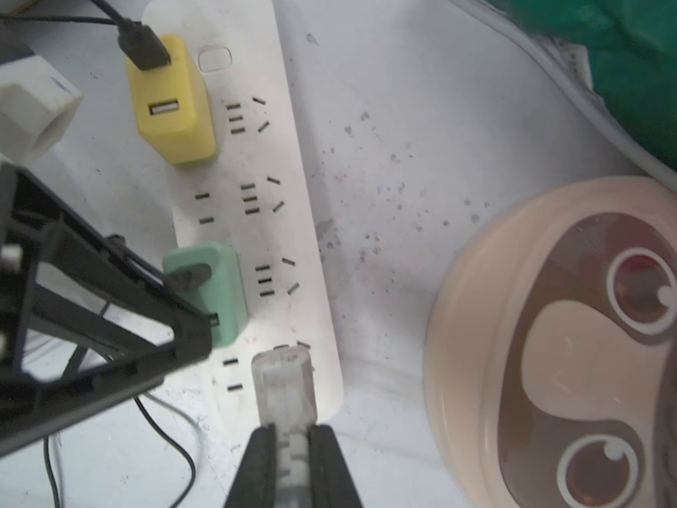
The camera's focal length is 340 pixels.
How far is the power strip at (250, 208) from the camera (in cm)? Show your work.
True size: about 7.8 cm
Endpoints: (174, 222), (308, 198)
Size in pixels = sqrt((308 - 174)^2 + (222 - 198)^2) = 136 px
Distance = focal length * true size / size in pixels = 340 * 7.8 / 136 = 19.5 cm
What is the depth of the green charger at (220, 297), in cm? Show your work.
True size: about 3.9 cm
Endpoints: (190, 246), (241, 331)
Size in pixels = sqrt((241 - 190)^2 + (331 - 246)^2) = 99 px
Distance = focal length * true size / size in pixels = 340 * 3.9 / 99 = 13.4 cm
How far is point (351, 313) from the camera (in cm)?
20.7
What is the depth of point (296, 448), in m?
0.085
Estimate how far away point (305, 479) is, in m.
0.079
